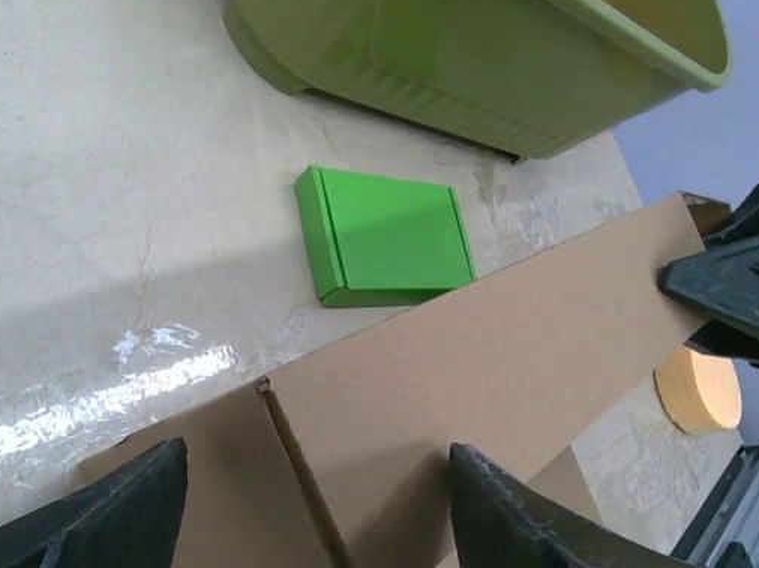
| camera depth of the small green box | 38.2 centimeters |
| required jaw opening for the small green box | 8.6 centimeters |
